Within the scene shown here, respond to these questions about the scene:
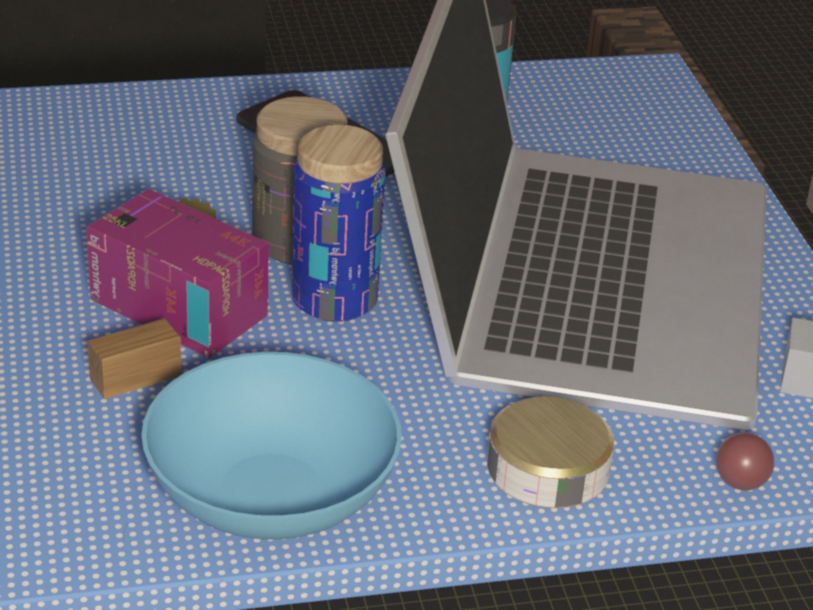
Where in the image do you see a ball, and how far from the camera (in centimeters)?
[744, 461], 123.0 centimeters

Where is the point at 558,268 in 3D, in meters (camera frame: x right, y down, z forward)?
(0.120, -0.028, 1.439)

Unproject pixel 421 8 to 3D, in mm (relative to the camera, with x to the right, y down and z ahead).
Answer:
(31, -620, 3816)

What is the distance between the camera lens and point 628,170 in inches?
61.71

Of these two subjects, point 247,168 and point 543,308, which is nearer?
point 543,308

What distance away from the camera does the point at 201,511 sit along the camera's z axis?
114.0cm

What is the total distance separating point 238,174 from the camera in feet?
5.087

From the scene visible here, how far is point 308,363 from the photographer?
126.3 centimetres

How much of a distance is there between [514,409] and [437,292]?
10.2 cm

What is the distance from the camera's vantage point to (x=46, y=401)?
1.293m

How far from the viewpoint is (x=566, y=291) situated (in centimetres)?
141.5

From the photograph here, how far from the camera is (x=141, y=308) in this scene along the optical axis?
1.361 metres

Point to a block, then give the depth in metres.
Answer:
(135, 358), 1.291 metres

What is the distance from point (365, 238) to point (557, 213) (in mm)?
224

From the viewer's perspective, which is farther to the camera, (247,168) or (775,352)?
(247,168)

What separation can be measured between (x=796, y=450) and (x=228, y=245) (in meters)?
0.437

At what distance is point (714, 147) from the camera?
5.350 ft

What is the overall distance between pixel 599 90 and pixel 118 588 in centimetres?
76.6
